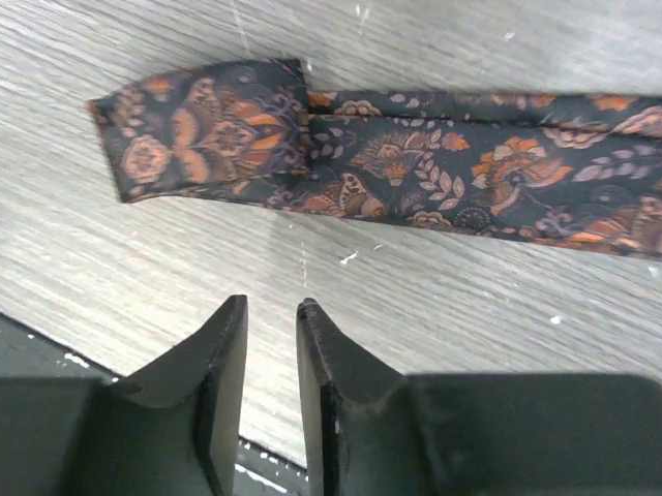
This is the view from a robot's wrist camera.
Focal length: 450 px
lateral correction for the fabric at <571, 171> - right
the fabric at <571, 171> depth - 13.5 cm
